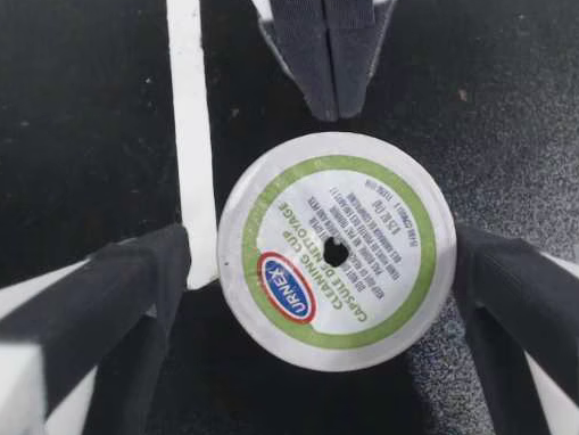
Q1. Estimate depth: the surface at 473,29. Answer in centimetres.
A1. 19.6 cm

Q2. I want to know how far the surface at 198,101 is from the surface at 473,29. Answer in centimetres.
A2. 7.8 cm

Q3. how far is it the surface at 441,156 to the surface at 170,70
Answer in centimetres.
A3. 7.7 cm

Q4. depth from camera for the surface at 5,124
Answer in centimetres.
A4. 20.0 cm

Q5. How far away does the surface at 441,156 sit from the point where this was shot (centimetres)?
A5. 19.1 cm

Q6. Can you tell how far the surface at 428,106 is from the camera (centimetres)?
A6. 19.4 cm

Q7. How far do you reckon the surface at 504,32 is from the surface at 5,124 (centimetres)?
A7. 13.8 cm

Q8. camera to the surface at 198,101 distance pls
Answer in centimetres.
A8. 19.7 cm

